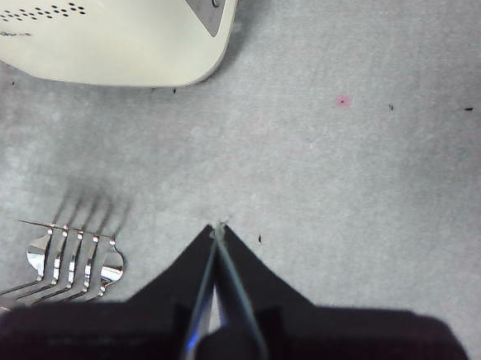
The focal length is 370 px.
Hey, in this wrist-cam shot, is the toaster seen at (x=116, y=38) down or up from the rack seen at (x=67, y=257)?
up
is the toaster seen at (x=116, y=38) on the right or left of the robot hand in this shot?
left
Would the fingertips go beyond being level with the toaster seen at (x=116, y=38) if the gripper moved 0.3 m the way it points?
yes
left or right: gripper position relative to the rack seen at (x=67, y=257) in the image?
right
